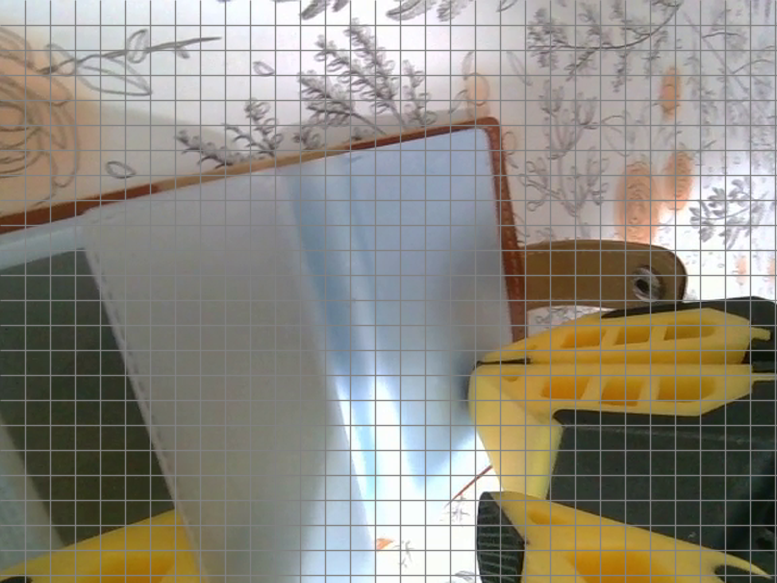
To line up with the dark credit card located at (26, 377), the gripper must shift left.
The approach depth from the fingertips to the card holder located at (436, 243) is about 6.0 centimeters.
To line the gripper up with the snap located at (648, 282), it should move 7.5 centimeters to the right and 2.1 centimeters up.
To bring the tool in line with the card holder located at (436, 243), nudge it right.
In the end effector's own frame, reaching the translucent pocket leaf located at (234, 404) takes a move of 1.9 centimeters to the left, 3.1 centimeters up and 1.0 centimeters back.
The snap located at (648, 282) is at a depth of 13.9 centimeters.
